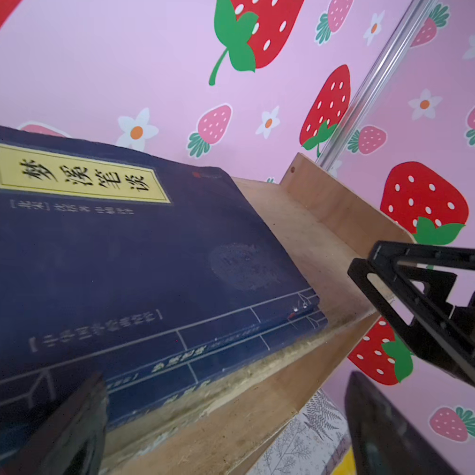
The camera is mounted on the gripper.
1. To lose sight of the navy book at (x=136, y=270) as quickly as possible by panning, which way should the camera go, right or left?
right
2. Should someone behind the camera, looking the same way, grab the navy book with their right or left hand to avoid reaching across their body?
left
